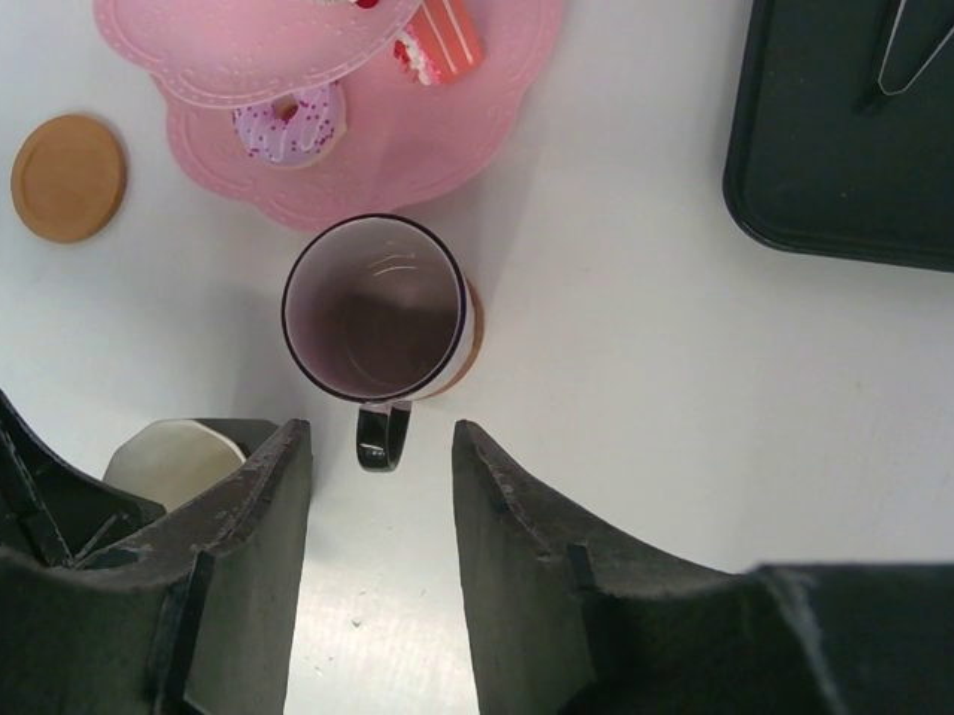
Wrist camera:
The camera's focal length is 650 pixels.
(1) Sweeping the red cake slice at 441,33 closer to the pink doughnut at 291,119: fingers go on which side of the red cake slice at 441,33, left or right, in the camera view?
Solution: right
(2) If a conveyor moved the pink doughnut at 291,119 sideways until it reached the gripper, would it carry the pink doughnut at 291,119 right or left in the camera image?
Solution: right
